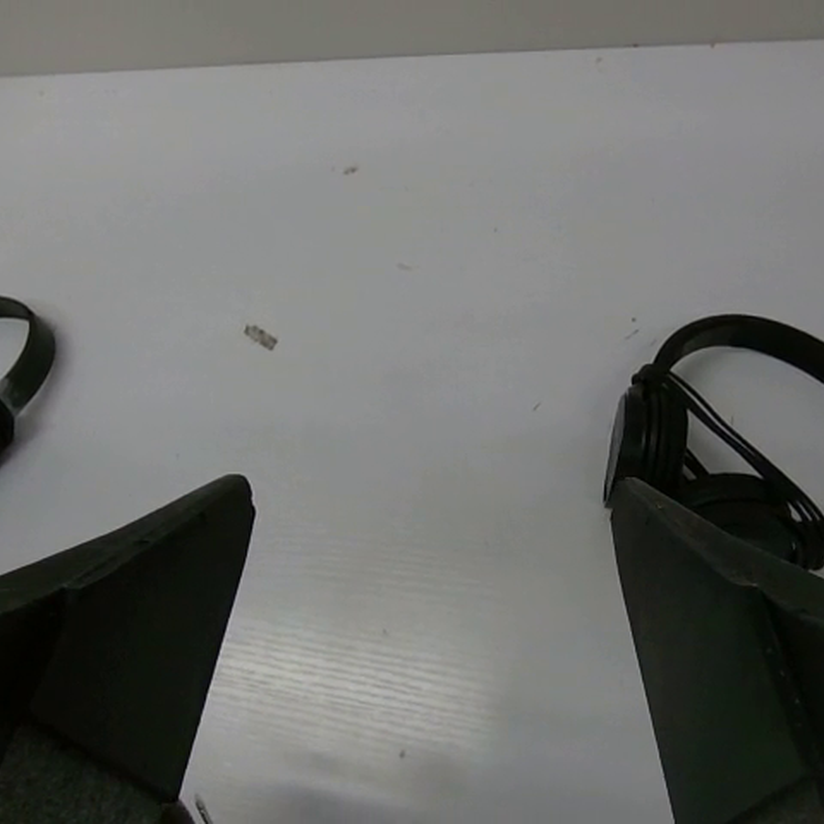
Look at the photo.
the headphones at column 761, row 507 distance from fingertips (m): 0.22
